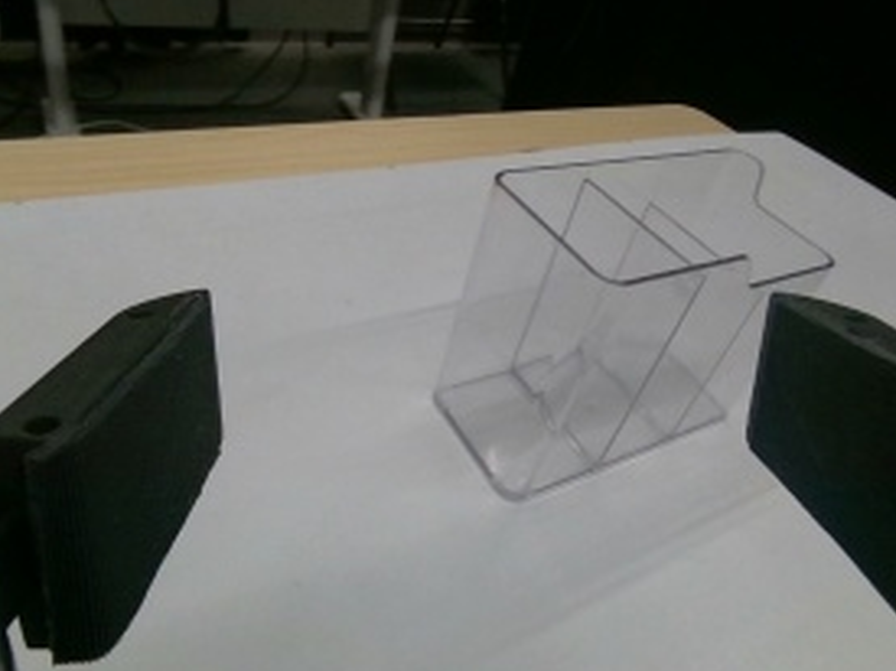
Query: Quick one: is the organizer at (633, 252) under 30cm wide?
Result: yes
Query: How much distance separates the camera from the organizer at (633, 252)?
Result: approx. 23.7cm
